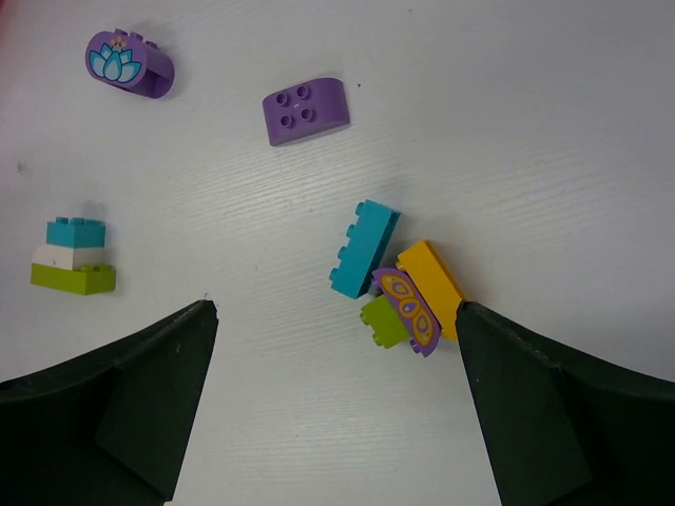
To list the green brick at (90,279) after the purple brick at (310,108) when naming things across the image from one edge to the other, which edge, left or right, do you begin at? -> right
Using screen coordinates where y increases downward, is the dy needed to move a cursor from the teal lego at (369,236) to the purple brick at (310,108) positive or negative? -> negative
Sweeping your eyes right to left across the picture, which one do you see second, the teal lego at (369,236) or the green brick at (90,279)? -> the green brick
